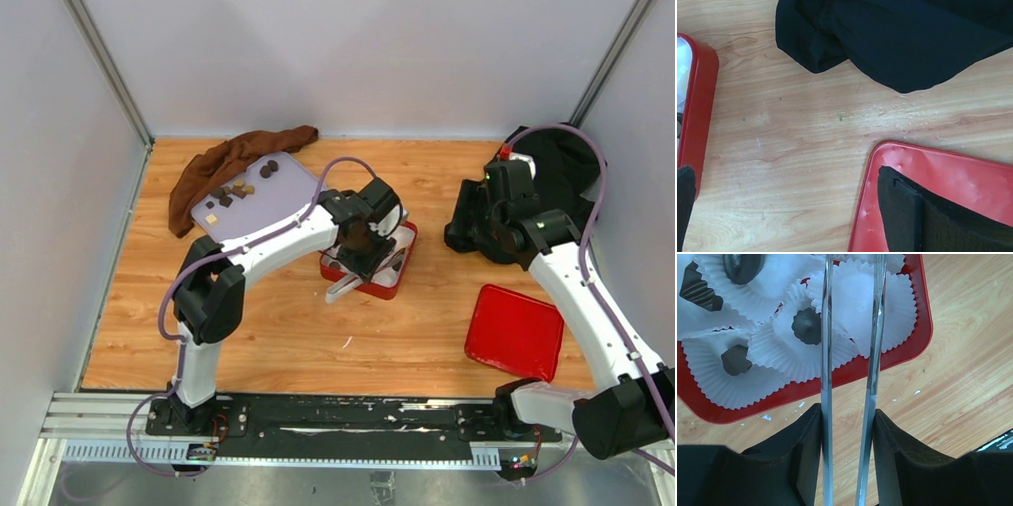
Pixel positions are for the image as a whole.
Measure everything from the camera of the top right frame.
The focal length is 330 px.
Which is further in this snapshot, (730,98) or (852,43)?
(730,98)

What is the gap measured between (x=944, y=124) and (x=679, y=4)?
1.004 feet

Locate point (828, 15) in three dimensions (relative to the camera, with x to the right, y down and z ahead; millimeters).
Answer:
(-16, -100, 300)

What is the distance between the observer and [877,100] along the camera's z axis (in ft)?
1.139

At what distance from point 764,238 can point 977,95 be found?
0.887ft

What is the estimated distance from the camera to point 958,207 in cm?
10.0

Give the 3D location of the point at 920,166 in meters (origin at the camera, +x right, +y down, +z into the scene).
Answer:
(0.076, 0.042, 0.351)

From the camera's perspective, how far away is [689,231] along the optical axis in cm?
35.0

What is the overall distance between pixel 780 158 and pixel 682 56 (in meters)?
0.149

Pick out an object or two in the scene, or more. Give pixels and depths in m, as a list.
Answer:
- red lid [967, 195]: 0.355 m
- box [702, 80]: 0.304 m

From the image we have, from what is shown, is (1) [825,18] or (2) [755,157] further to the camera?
(2) [755,157]

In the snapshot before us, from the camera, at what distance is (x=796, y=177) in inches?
13.78

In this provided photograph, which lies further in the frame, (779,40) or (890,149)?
(890,149)

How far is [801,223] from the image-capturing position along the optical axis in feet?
1.159

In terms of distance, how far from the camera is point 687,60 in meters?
0.328

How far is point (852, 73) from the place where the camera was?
0.344m

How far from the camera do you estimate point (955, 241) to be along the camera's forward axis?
80mm

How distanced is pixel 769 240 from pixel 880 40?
23.9cm
